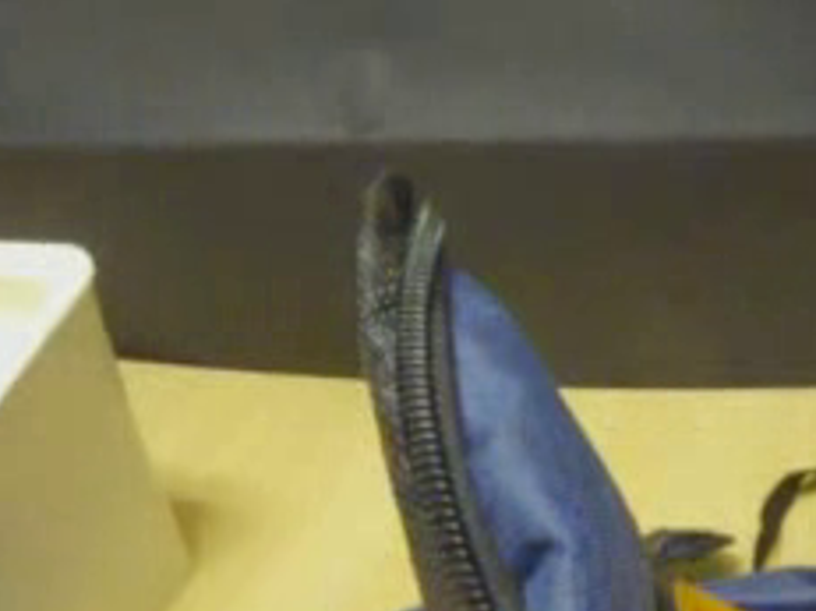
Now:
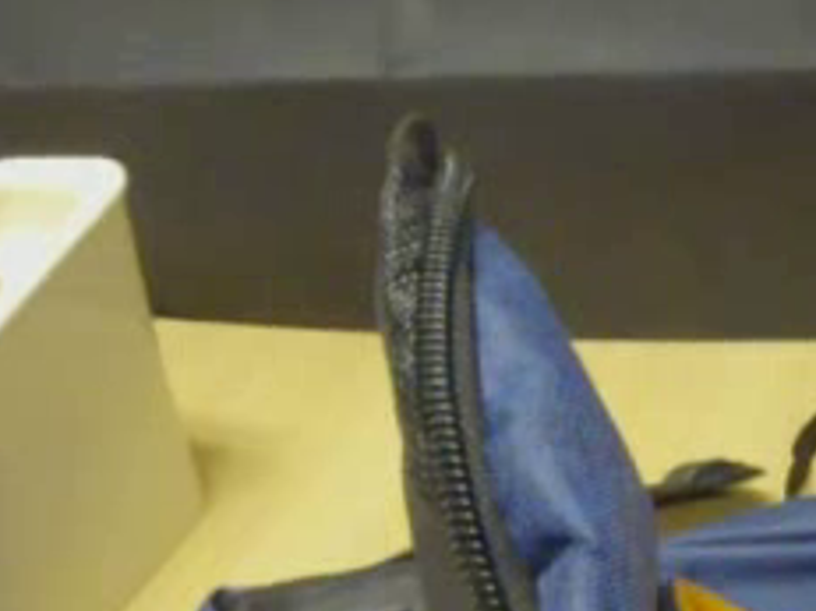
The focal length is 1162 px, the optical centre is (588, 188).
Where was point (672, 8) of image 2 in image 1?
[640, 69]
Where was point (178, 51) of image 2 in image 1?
[148, 107]
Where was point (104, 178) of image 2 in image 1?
[74, 267]
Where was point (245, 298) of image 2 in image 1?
[230, 339]
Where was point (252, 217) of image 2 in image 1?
[232, 269]
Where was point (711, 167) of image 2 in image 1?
[683, 225]
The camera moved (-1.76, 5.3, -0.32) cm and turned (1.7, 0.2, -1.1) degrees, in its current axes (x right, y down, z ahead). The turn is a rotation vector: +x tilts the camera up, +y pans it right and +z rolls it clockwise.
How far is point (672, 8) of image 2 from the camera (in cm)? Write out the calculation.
Match in image 1: (640, 69)
Lens distortion: too large to triangulate
Estimated depth ≈ 57.6 cm
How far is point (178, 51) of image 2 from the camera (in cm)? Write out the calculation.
Match in image 1: (148, 107)
Lens distortion: too large to triangulate
Estimated depth ≈ 67.6 cm
